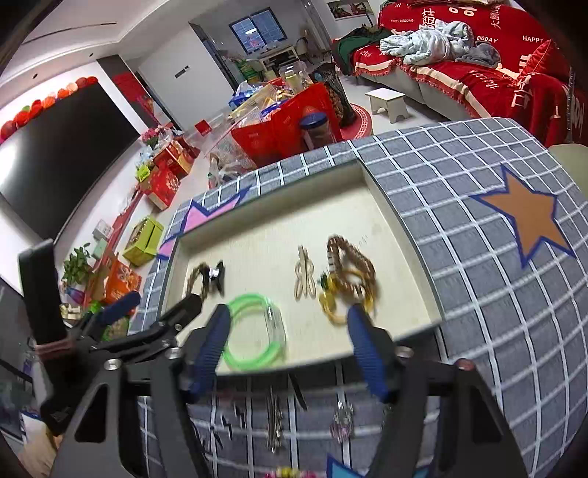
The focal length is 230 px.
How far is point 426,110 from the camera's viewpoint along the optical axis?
1186 mm

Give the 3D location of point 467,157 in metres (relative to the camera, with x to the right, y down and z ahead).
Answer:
(0.250, -0.131, 0.220)

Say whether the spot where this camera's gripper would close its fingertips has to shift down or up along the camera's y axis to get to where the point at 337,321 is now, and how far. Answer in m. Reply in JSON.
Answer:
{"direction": "down", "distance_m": 0.024}

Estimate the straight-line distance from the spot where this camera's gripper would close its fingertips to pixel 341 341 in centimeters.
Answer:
7.4

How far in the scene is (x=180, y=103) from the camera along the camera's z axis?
3408 mm

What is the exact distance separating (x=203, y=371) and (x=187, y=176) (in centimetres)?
262.0

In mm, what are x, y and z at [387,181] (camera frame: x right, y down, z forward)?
(126, -88, 257)

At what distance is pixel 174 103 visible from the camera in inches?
132.91

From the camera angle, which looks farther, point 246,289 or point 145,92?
point 145,92

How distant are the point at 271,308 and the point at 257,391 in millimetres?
82

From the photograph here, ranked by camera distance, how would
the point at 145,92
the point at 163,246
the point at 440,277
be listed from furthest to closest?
the point at 145,92, the point at 163,246, the point at 440,277

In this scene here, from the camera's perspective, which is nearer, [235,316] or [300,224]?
[235,316]

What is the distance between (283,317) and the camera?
0.21 m

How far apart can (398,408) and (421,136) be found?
367 mm

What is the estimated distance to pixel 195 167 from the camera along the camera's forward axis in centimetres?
232.8

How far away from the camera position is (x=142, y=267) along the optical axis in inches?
61.69

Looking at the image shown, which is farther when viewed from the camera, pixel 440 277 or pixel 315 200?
pixel 315 200

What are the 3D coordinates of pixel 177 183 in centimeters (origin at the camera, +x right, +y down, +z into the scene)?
(-120.4, -74.1, 217.9)

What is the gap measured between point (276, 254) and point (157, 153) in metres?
2.55

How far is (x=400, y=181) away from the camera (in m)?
0.25

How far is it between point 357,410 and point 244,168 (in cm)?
78.2

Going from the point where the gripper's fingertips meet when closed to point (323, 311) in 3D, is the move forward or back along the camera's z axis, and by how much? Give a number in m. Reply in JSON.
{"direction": "forward", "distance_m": 0.068}

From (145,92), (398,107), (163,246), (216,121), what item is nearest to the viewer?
(163,246)

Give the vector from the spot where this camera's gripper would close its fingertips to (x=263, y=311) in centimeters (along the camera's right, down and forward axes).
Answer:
(-2.6, 2.4, 9.3)

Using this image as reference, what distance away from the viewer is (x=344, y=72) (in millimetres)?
1902

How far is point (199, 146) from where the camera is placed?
0.78 metres

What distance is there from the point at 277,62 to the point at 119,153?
14.471 ft
